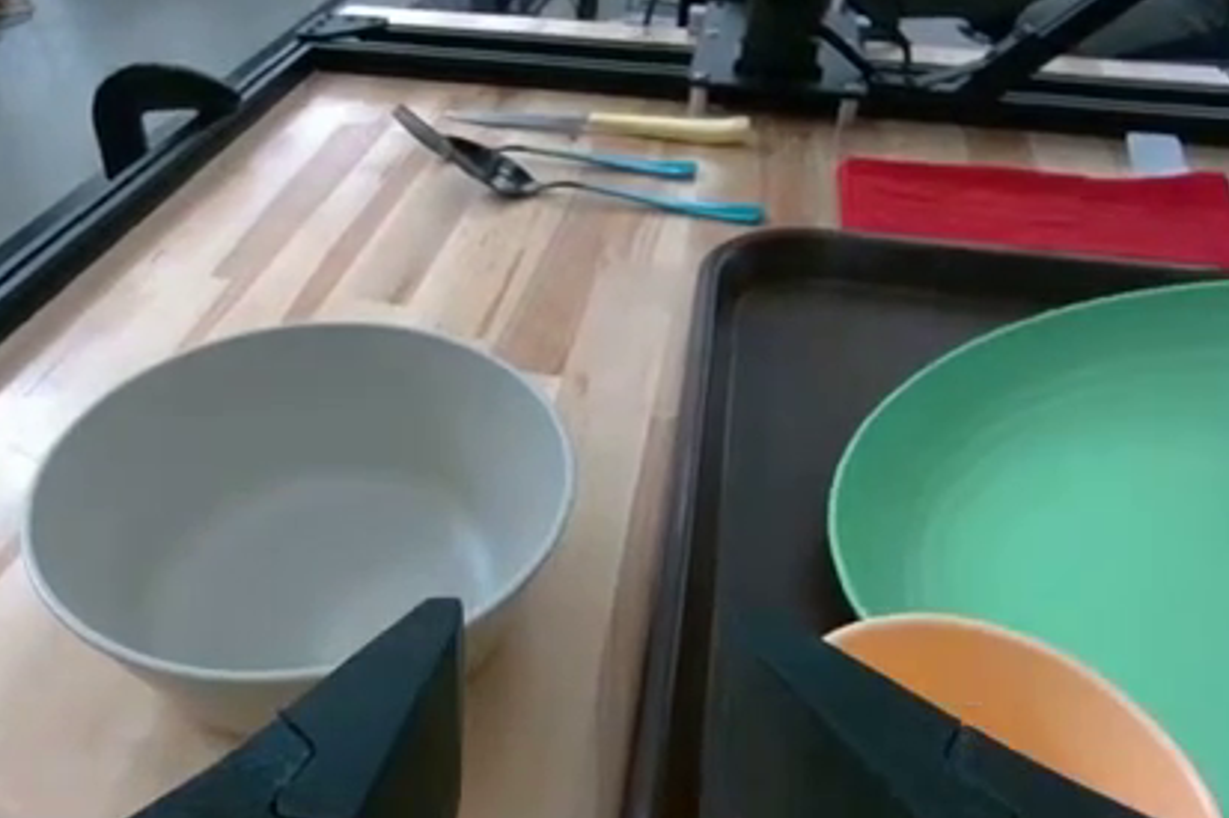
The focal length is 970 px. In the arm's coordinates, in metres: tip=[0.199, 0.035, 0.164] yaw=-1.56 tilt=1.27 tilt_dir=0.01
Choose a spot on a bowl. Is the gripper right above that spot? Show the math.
Bowl: at (302, 522)
Going straight down, the gripper lands: below the picture
Gap right in the picture ≈ -0.096 m
Gap up in the picture ≈ 0.216 m
Picture right, in the arm's axes = (cos(yaw), sin(yaw)) = (cos(-1.56), sin(-1.56)) = (0.011, -1.000)
Picture up, in the arm's axes = (-sin(yaw), cos(yaw)) = (1.000, 0.011)
Move = gap right · picture right + gap up · picture up = -0.096 · (0.011, -1.000) + 0.216 · (1.000, 0.011) = (0.215, 0.098) m
Goal = tip + move = (0.199, 0.035) + (0.215, 0.098) = (0.414, 0.133) m
Length of the move = √(0.215² + 0.098²) = 0.236 m
Lined up (within 0.02 m)? 0.236 ≥ 0.02, so no
